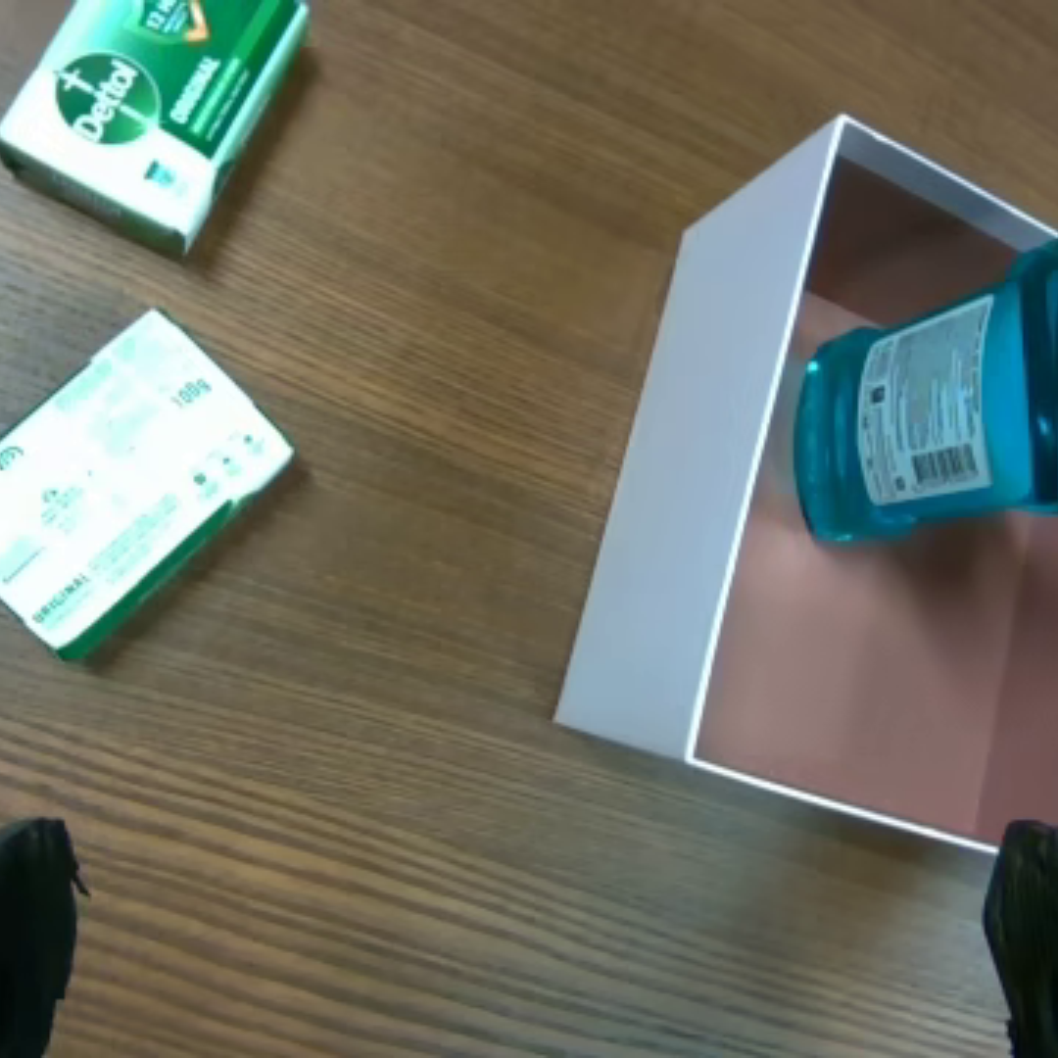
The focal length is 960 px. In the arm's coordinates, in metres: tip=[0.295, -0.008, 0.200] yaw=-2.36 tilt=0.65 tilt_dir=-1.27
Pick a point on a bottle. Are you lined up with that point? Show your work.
Bottle: pixel (977, 409)
Going straight down, the gripper lands at: (303, 708)
Offset right in the image ≈ 0.178 m
Offset up in the image ≈ 0.090 m
Image right, in the arm's axes = (cos(yaw), sin(yaw)) = (cos(-2.36), sin(-2.36)) = (-0.710, -0.704)
Image up, in the arm's axes = (-sin(yaw), cos(yaw)) = (0.704, -0.710)
Move = offset right · image right + offset up · image up = 0.178 · (-0.710, -0.704) + 0.090 · (0.704, -0.710) = (-0.063, -0.189) m
Target = tip + move = (0.295, -0.008) + (-0.063, -0.189) = (0.232, -0.197) m
Distance to move = √((-0.063)² + (-0.189)²) = 0.199 m
Lined up (within 0.02 m)? 0.199 ≥ 0.02, so no
